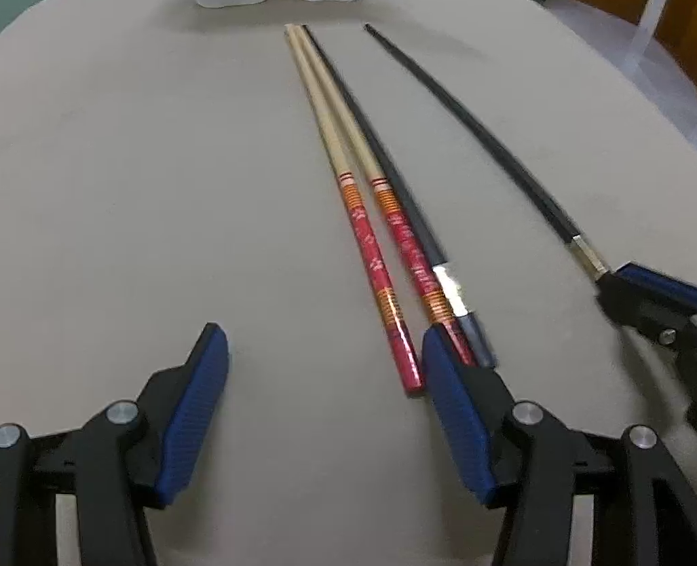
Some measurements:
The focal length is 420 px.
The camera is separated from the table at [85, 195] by 5.8 inches.
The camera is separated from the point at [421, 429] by 4.5 inches.
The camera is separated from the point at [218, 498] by 3.9 inches.
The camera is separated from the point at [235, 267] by 5.4 inches.
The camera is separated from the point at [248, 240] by 5.7 inches.
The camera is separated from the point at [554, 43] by 10.6 inches.
